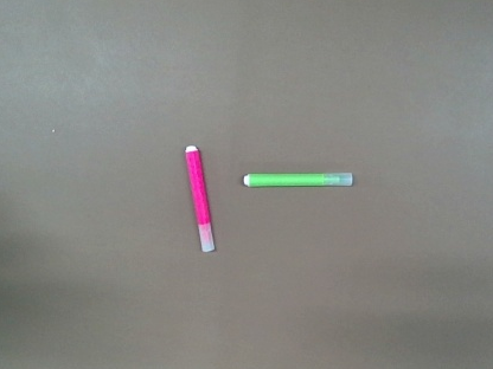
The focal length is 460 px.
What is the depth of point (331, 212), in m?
0.58
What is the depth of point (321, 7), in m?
0.53
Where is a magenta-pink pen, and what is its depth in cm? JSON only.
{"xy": [191, 153], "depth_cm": 55.8}
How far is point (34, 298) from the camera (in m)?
0.61
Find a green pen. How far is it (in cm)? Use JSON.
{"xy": [309, 179], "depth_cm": 56.6}
